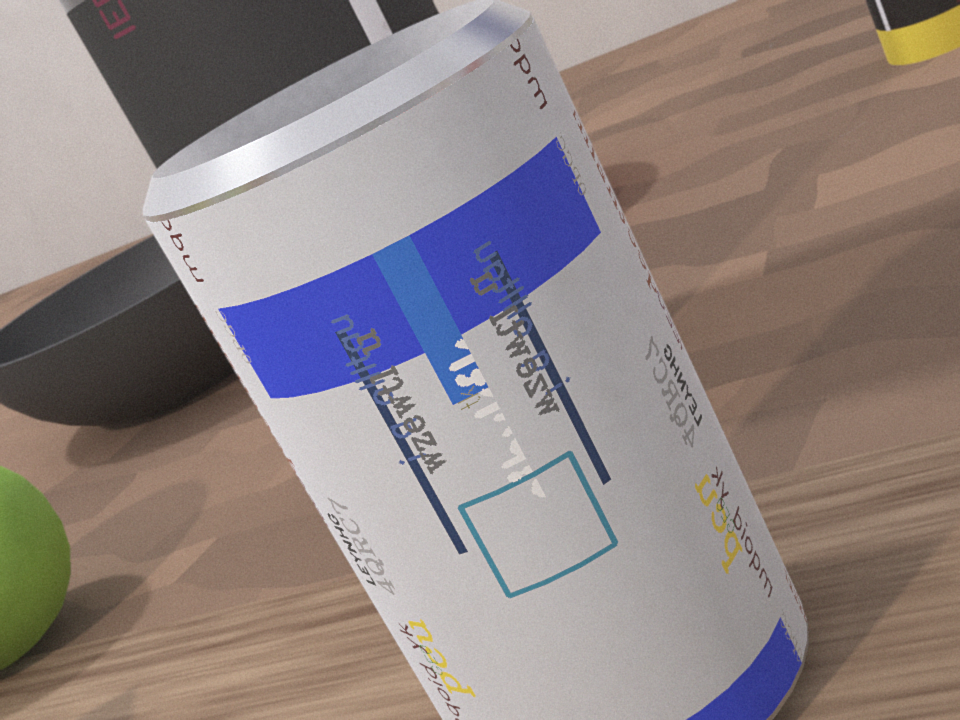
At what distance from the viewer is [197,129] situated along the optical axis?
1.039 ft

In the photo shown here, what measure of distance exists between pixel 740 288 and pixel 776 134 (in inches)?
5.78

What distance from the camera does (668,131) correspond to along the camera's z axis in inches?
23.32

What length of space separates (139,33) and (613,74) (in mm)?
504

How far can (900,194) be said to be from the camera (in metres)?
0.39

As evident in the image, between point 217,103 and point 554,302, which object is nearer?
point 554,302

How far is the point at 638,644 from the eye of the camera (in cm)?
19.3

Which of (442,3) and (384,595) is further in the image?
(442,3)

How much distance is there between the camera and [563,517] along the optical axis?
18.5 centimetres

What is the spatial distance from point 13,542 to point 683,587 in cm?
23.6

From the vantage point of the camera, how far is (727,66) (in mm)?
655

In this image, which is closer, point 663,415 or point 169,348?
point 663,415

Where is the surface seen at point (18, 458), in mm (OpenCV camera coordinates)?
(-220, 47, 611)

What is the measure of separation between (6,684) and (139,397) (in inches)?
6.87

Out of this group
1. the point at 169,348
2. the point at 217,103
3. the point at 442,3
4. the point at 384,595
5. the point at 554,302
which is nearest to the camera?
the point at 554,302

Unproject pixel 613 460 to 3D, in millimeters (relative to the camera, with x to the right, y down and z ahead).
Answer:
(19, 15, 186)

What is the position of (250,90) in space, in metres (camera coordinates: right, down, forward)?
(-0.055, -0.065, 0.309)

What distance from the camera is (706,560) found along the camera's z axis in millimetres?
197

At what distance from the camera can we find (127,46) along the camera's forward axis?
313 mm

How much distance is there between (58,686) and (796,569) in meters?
0.21

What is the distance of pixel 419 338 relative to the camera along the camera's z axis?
17.4 cm

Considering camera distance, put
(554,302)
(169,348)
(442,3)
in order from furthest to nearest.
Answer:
(442,3)
(169,348)
(554,302)
